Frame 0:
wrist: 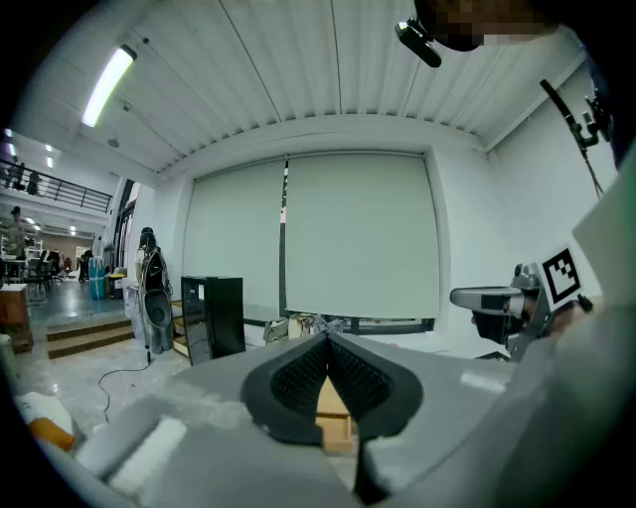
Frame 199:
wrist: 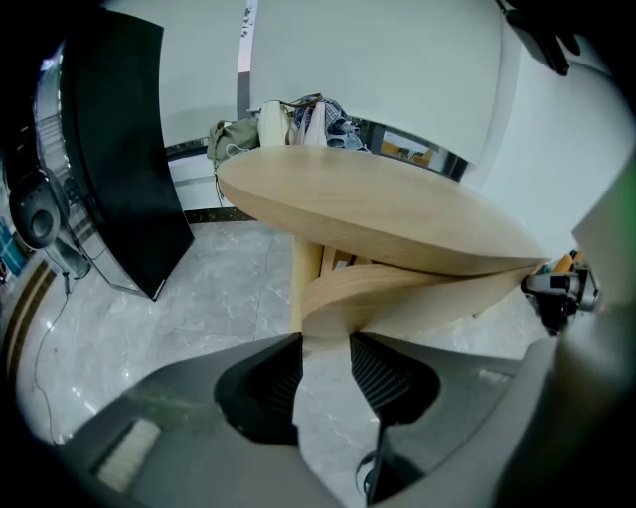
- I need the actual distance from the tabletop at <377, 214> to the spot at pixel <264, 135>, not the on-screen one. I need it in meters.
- 0.80 meters
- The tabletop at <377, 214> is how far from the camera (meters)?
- 0.07 meters
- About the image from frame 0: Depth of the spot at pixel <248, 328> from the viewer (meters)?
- 1.61 meters
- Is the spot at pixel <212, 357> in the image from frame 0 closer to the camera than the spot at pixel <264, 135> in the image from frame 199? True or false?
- false
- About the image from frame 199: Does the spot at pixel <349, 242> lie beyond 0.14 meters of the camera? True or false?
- false
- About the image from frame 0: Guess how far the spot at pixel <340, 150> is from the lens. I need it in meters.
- 1.61 meters
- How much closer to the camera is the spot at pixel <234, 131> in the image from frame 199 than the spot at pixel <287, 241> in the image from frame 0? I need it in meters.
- 1.14 meters
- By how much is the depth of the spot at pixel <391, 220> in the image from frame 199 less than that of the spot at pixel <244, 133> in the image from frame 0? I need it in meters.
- 1.46 meters
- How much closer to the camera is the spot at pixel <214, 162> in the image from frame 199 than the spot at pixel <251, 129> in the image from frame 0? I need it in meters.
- 0.95 meters
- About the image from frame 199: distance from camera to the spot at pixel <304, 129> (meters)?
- 0.56 meters
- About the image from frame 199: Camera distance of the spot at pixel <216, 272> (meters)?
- 0.56 meters
